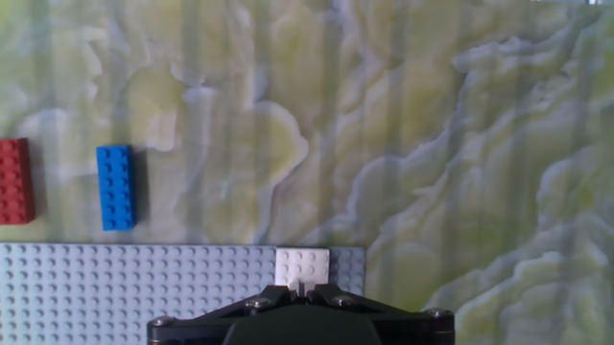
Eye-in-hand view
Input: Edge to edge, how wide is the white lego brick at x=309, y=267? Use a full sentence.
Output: From the image, the width of the white lego brick at x=309, y=267 is estimated at 22 mm.
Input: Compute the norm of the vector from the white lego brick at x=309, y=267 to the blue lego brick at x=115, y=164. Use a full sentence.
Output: The white lego brick at x=309, y=267 and the blue lego brick at x=115, y=164 sit about 125 mm from each other.
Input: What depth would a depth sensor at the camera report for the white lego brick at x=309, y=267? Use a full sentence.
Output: The distance from the camera to the white lego brick at x=309, y=267 is 261 mm.
